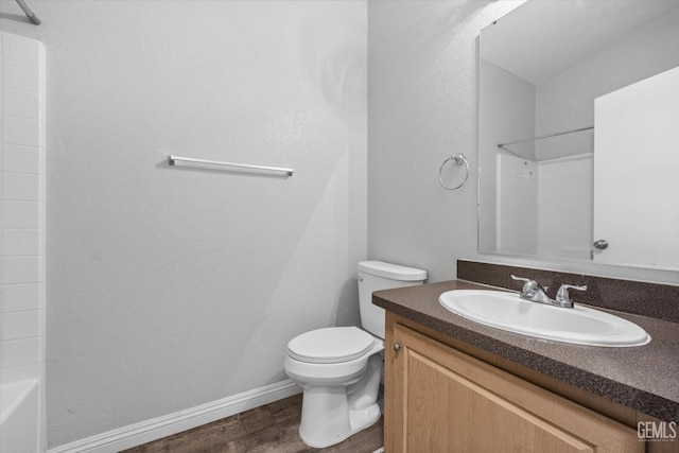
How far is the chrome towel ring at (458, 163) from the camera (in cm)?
134.9
